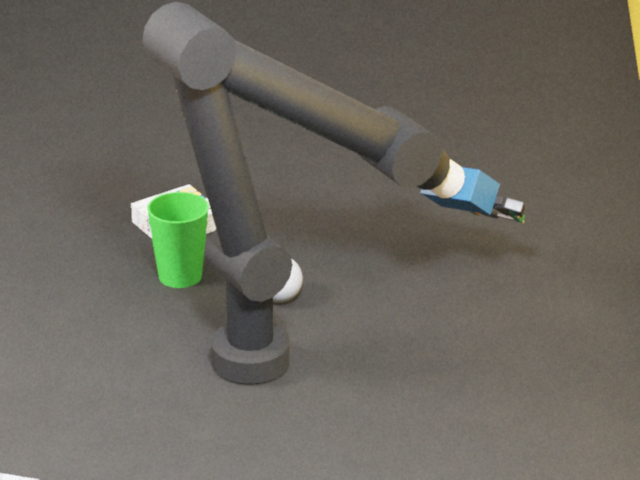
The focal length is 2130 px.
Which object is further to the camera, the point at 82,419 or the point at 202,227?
the point at 202,227

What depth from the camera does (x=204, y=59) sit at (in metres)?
2.122

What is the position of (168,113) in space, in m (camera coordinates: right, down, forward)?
(-0.206, -0.172, 2.908)

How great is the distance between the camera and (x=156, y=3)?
126.36 inches

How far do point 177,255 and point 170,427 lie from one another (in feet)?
0.910

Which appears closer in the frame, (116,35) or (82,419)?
(82,419)

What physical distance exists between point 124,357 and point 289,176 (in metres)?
0.452

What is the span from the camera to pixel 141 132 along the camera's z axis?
2862 mm

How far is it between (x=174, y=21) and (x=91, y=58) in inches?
36.99

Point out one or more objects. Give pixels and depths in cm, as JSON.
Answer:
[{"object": "cup", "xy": [178, 236], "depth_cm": 248.5}]

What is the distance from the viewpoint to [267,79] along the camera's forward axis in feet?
7.174

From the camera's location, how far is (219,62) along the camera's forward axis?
2.134m

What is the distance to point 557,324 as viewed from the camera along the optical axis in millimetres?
2467

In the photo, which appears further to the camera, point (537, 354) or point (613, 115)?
point (613, 115)

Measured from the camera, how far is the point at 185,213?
254.2cm

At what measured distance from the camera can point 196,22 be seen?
2120 millimetres

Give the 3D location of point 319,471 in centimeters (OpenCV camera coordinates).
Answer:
(-0.1, 24.2, 222.9)

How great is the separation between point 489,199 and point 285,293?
26.1 cm
